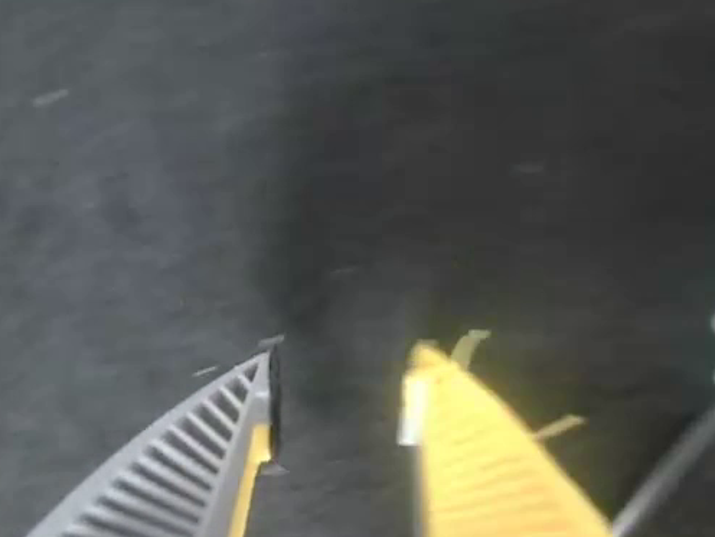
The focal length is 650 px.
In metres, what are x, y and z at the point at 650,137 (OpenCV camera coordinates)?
(0.054, -0.024, 0.124)

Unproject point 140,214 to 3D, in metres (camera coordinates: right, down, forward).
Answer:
(-0.041, -0.010, 0.122)

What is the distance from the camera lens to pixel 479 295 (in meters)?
0.134

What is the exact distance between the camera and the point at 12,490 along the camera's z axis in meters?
0.144

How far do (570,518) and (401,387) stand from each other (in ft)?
0.197

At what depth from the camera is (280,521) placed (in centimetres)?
15.3

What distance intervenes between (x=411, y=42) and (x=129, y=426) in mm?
97

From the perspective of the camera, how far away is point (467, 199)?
12.6cm

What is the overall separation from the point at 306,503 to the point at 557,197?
0.088 m

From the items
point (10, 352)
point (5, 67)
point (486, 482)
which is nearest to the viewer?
point (486, 482)

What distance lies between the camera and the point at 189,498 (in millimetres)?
91

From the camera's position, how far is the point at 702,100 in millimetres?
122

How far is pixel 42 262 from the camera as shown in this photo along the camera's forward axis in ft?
0.408

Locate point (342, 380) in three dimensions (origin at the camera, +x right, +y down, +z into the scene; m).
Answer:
(-0.003, 0.024, 0.139)

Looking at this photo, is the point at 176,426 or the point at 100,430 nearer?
the point at 176,426

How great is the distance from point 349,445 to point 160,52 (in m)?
0.089

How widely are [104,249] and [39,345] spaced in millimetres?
26

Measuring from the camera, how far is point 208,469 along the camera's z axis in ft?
0.319

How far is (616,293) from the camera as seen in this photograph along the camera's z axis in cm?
13.5

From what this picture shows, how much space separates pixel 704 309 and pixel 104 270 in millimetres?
121

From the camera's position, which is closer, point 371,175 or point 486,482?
point 486,482

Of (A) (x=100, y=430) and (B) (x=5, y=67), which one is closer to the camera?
(B) (x=5, y=67)

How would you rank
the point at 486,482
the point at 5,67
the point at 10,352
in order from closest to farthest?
the point at 486,482, the point at 5,67, the point at 10,352
